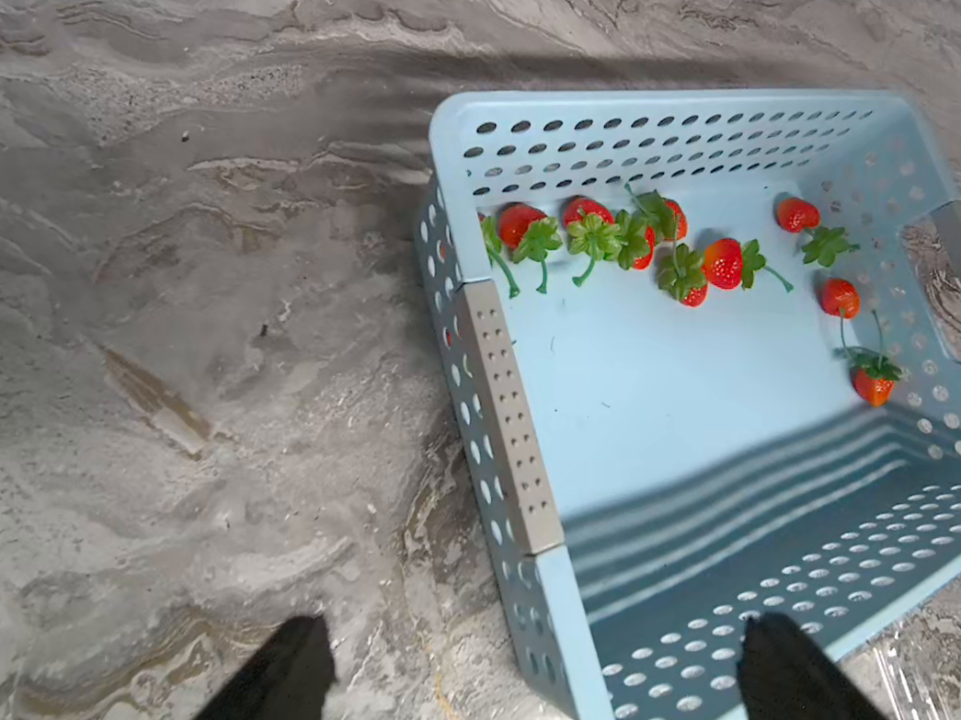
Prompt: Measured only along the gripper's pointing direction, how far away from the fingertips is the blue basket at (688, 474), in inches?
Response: 7.1

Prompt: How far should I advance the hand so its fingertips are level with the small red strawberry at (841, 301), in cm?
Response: 28.3

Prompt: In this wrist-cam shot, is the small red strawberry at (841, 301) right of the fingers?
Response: yes

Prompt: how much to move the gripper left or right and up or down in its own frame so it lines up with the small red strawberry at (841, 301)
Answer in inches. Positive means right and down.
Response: [7.3, 3.3]

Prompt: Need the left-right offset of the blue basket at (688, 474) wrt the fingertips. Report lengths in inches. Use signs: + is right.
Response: 2.9

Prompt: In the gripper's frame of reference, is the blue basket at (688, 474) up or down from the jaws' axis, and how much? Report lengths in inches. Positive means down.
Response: 4.8

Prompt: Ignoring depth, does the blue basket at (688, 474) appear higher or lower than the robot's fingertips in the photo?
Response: higher

